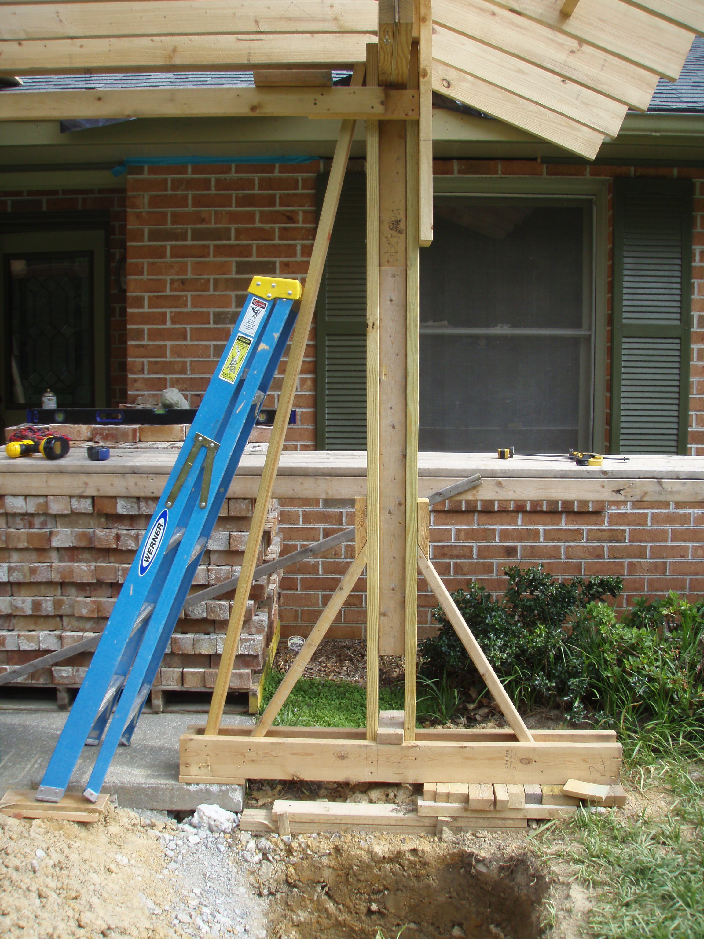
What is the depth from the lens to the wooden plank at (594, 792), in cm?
298.0
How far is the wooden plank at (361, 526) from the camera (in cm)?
295.7
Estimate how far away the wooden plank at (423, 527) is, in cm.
300.6
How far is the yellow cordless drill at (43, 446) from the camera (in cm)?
356.4
